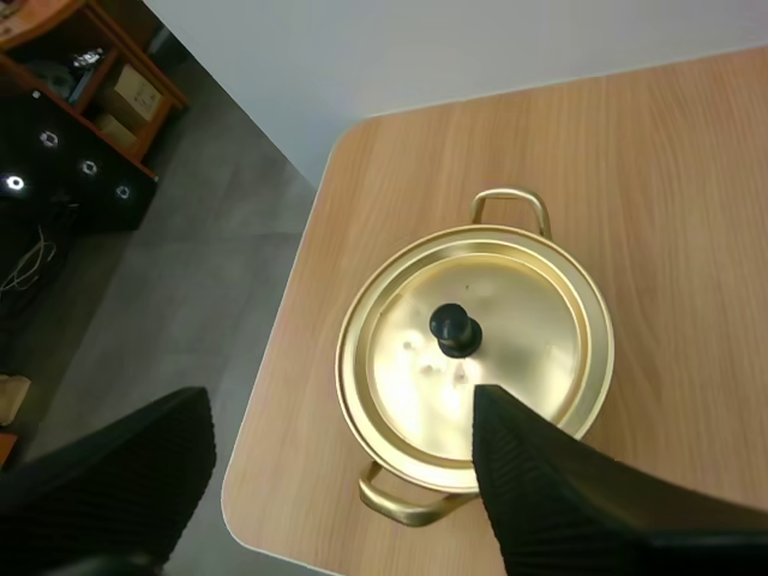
Does the black knob at (x=457, y=333) surpass 0.01 m in width? Yes or no?
Answer: Yes
Estimate depth: the black knob at (x=457, y=333). I need it in m.
Answer: 0.252
